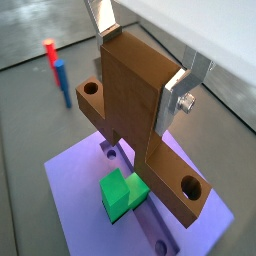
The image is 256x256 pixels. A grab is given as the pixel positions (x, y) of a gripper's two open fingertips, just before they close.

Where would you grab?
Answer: [[53, 81], [71, 75]]

